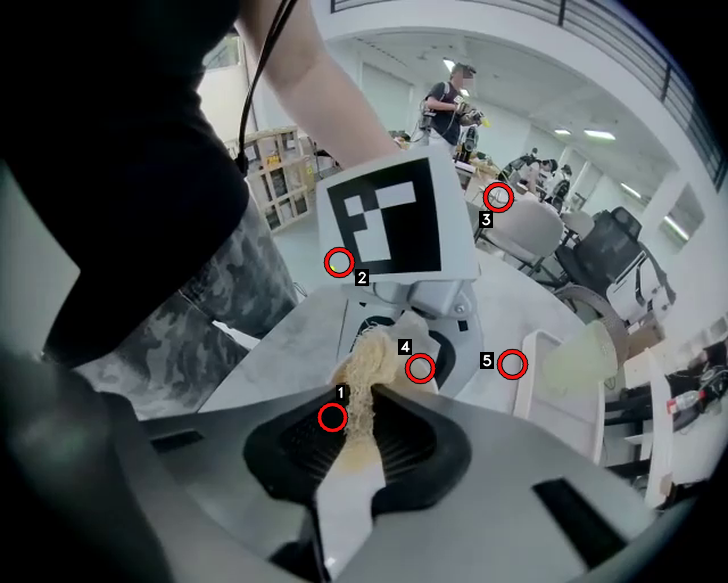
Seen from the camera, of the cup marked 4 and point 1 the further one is the cup marked 4.
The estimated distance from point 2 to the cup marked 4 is 9 cm.
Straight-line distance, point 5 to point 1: 28 cm.
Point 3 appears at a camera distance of 100 cm.
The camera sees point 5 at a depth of 21 cm.
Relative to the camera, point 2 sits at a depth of 10 cm.
